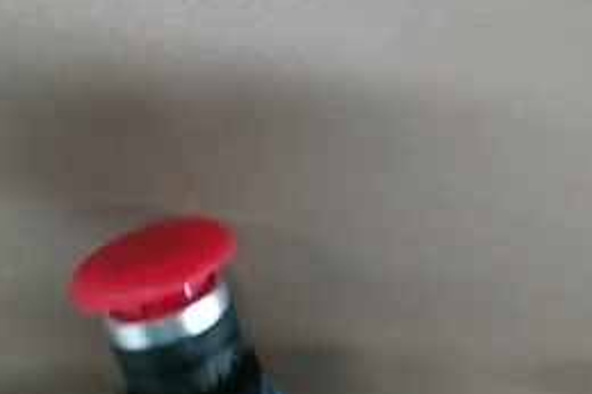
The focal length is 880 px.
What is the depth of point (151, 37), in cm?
20.8
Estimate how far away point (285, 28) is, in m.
0.210
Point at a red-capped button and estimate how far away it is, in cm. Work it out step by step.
Position in the image: (149, 274)
Opposite edges: (78, 309), (230, 233)
Apparent span = √((230 − 78)² + (309 − 233)²) = 170 px
Real span ≈ 3.9 cm
Distance from the camera = focal length × real span ÷ apparent span = 880 × 3.9 ÷ 170 = 20.2 cm
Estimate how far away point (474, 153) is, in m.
0.219
